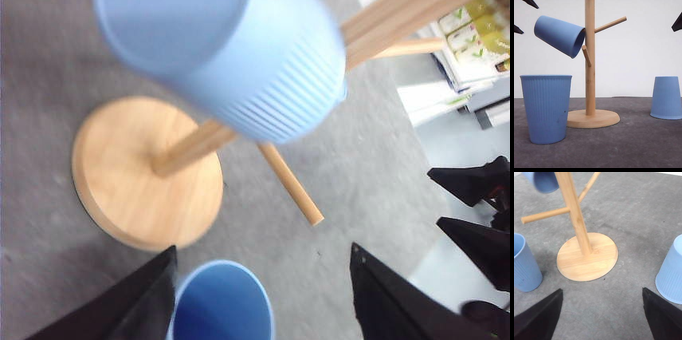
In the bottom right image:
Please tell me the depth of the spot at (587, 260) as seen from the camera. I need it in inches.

14.3 inches

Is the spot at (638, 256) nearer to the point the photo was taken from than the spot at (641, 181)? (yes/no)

yes

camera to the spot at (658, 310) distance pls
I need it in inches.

3.7 inches

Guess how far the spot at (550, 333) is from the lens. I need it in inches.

4.0 inches

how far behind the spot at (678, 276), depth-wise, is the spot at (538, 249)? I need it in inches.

7.5 inches

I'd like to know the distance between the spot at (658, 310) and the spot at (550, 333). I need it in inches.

2.7 inches

